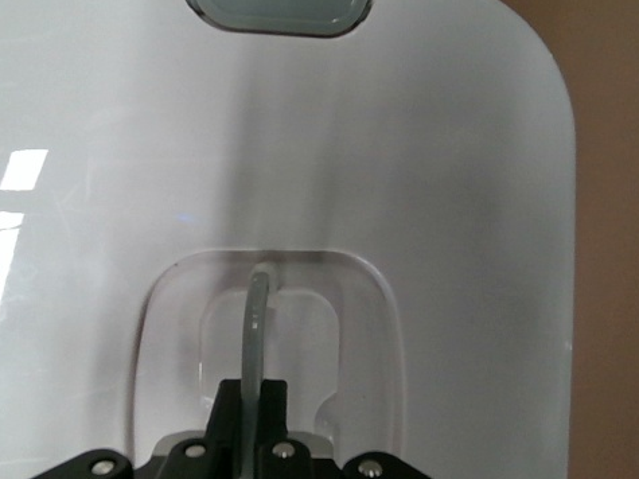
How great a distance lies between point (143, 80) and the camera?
17.7 centimetres

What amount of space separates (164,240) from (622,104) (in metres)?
0.358

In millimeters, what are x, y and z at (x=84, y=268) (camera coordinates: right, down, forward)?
(-84, 10, 180)

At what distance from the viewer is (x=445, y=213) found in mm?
205

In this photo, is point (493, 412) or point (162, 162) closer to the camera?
point (162, 162)

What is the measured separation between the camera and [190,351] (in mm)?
190

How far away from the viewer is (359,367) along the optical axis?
0.203m

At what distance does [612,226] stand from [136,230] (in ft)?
1.150

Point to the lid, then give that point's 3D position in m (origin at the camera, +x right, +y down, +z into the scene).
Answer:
(415, 156), at (0.036, -0.032, 0.200)

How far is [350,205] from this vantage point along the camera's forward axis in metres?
0.198

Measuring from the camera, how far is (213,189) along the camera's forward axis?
187 mm

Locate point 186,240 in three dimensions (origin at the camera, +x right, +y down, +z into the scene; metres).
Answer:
(-0.049, 0.000, 0.188)

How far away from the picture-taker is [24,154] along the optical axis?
0.565 ft

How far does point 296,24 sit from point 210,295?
0.102 m

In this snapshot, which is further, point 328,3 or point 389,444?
point 389,444

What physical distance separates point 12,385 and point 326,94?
15.1 centimetres

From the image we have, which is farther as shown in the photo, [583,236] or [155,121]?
[583,236]

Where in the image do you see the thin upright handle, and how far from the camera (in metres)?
(253, 318), 0.177 metres

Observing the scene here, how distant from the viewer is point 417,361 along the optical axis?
206mm
